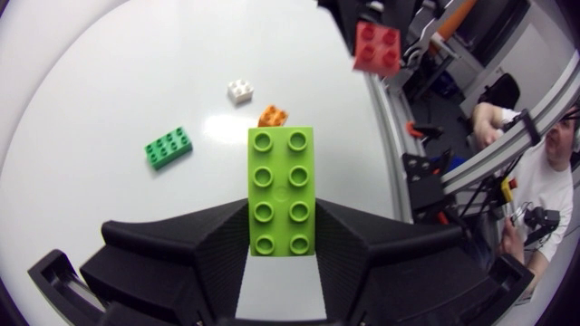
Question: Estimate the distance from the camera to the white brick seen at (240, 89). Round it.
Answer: ~31cm.

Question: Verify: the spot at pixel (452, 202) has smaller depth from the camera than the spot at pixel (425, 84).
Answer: Yes.

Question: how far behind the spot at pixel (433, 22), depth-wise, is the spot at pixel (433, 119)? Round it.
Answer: ~143cm.

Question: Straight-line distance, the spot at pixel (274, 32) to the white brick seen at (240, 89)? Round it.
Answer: ~25cm.

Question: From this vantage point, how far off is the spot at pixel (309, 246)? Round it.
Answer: ~9cm.

